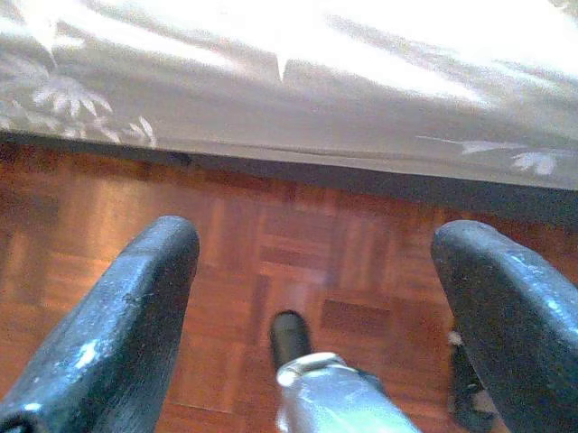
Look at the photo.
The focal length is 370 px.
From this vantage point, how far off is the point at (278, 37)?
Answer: about 27.7 cm
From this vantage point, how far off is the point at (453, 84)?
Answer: about 28.2 cm
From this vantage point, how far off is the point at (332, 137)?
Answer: about 36.1 cm
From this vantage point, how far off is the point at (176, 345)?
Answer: about 8.6 cm
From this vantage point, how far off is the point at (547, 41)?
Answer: about 26.5 cm
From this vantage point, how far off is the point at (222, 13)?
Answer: about 27.5 cm
